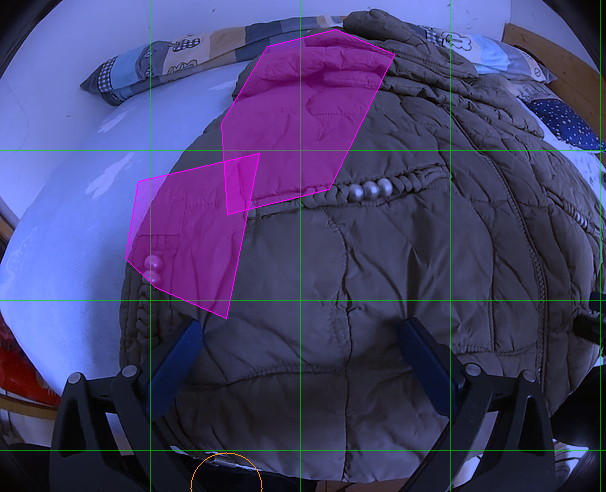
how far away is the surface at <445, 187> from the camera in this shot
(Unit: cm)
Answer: 12.6 cm.
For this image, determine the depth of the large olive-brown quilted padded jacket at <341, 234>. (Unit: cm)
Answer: 11.9 cm.
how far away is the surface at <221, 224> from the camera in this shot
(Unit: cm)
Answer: 12.4 cm.
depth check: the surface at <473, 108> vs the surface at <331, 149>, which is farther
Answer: The surface at <473, 108>.
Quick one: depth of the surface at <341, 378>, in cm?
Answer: 9.1 cm.
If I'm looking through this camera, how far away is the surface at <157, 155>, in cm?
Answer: 23.9 cm.
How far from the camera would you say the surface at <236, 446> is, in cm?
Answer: 7.3 cm.
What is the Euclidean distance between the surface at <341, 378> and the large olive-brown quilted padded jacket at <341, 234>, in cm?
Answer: 7.0 cm.
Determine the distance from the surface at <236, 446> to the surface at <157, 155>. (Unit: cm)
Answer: 31.2 cm.
